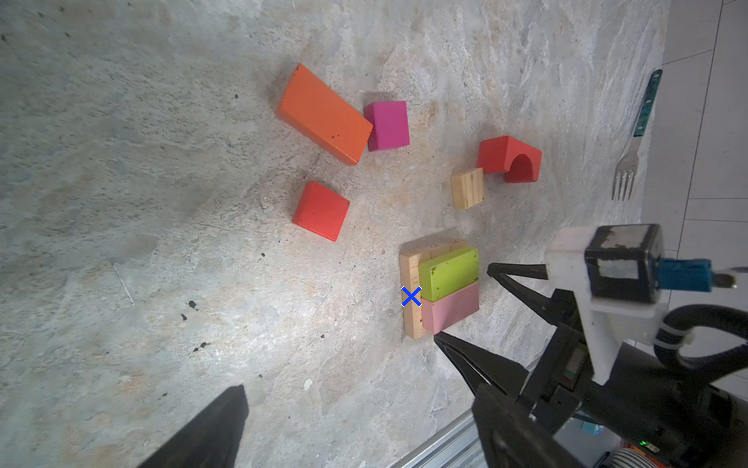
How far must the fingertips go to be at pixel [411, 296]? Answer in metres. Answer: about 0.147m
